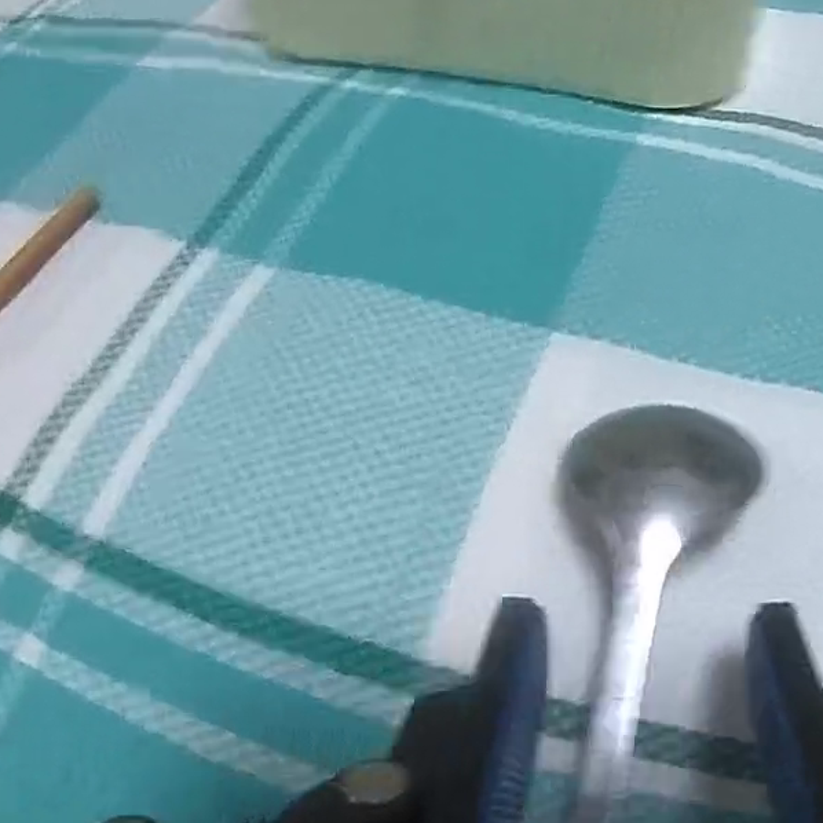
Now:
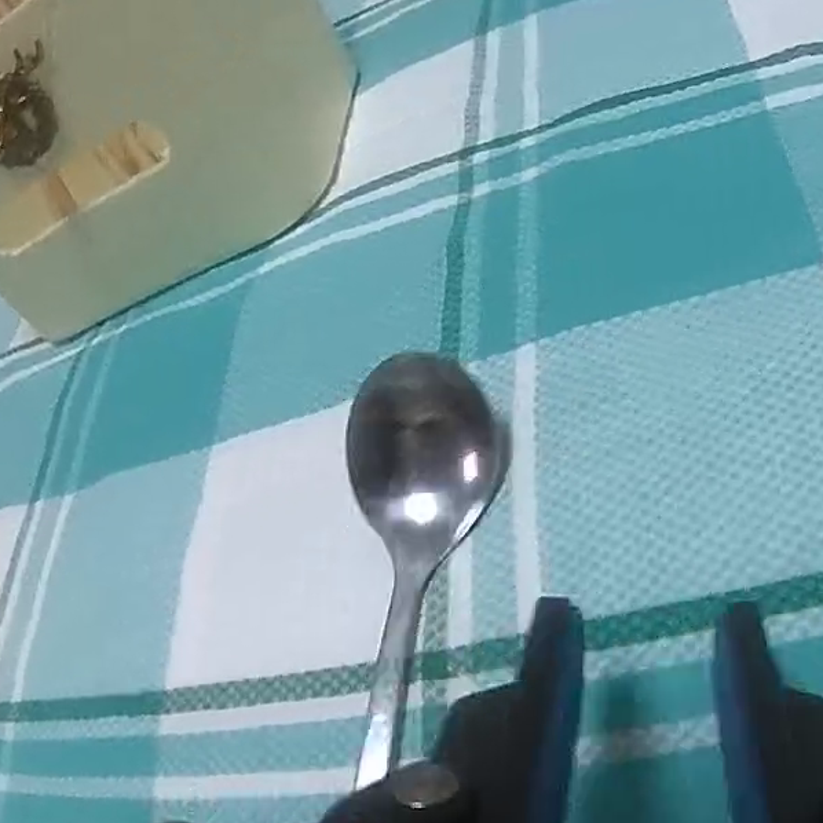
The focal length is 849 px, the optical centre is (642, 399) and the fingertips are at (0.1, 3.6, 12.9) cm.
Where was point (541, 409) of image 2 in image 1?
out of view
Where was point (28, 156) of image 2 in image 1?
out of view
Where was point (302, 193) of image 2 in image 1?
[710, 81]
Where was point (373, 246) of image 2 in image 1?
[808, 203]
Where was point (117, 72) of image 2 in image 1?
out of view
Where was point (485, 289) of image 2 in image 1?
out of view
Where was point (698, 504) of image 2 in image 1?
out of view
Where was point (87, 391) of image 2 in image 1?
[328, 144]
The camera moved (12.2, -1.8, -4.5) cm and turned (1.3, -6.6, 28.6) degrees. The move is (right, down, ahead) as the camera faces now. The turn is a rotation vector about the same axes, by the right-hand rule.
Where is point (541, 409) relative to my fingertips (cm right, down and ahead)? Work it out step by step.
In image 1: out of view, so can't triangulate
Estimated depth ≈ 19.5 cm
Right of the camera = (x - centre x) × depth / focal length = (541 - 642) × 19.5 / 849 = -2.3 cm
Down from the camera = (y - centre y) × depth / focal length = (409 - 399) × 19.5 / 849 = 0.2 cm
Offset = (right, down, depth) - fingertips = (-2.3, 0.2, 19.5) - (0.1, 3.6, 12.9) = (-2.4, -3.4, 6.6) cm
Would the fingertips close on that exact spot? no
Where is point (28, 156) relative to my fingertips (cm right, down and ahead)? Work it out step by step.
In image 1: out of view, so can't triangulate
Estimated depth ≈ 22.3 cm
Right of the camera ≈ -20.8 cm
Down from the camera ≈ -8.2 cm
Offset = (right, down, depth) - fingertips = (-20.8, -8.2, 22.3) - (0.1, 3.6, 12.9) = (-20.9, -11.8, 9.4) cm
Would the fingertips close on that exact spot? no
